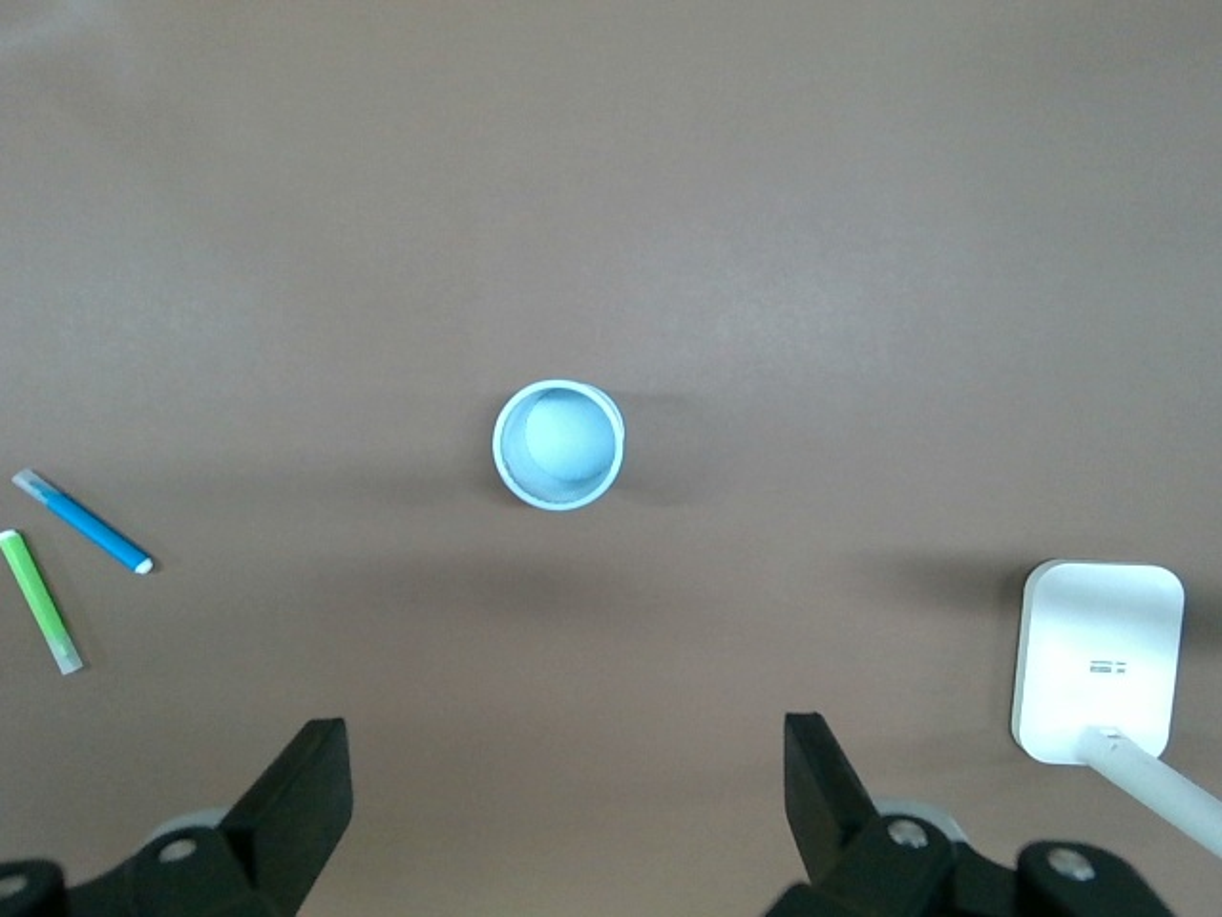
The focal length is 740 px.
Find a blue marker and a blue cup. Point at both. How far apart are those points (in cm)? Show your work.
Blue marker: at (48, 495), depth ≈ 61.5 cm
Blue cup: at (558, 438), depth ≈ 59.3 cm
Offset in the image plane ≈ 43.3 cm
Depth offset = 61.5 − 59.3 = 2.2 cm
Distance = √(offset in the image plane² + depth offset²) = √(43.3² + 2.2²) = 43.4 cm
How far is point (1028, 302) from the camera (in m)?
0.573
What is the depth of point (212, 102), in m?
0.582
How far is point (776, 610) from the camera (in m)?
0.609
